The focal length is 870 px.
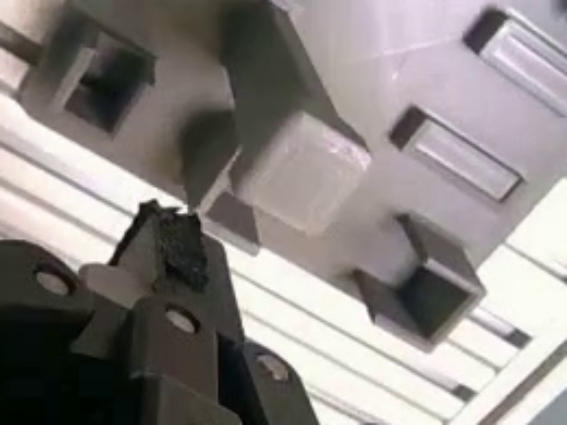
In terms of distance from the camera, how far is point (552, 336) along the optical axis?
44.5cm

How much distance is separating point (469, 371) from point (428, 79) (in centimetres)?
16.2

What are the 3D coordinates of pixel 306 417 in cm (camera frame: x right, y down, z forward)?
(0.3, 2.7, 11.4)

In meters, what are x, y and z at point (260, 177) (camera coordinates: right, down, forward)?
(-0.006, -0.009, 0.224)

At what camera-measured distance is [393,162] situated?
381 mm

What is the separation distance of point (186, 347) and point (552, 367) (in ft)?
1.24

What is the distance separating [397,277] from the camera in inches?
16.08

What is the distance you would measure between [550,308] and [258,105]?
0.756ft

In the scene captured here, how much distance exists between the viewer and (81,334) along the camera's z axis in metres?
0.11

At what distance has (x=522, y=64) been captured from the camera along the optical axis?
361 mm

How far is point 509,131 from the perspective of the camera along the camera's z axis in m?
0.38

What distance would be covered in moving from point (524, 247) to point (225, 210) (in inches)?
5.85

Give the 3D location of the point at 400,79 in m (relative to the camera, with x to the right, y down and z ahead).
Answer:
(0.045, -0.053, 0.364)

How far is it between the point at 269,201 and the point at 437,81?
16.1 centimetres

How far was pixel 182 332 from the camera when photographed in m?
0.11

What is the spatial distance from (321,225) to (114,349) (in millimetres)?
131

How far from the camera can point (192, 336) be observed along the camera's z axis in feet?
0.38

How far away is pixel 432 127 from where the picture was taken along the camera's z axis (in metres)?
0.37
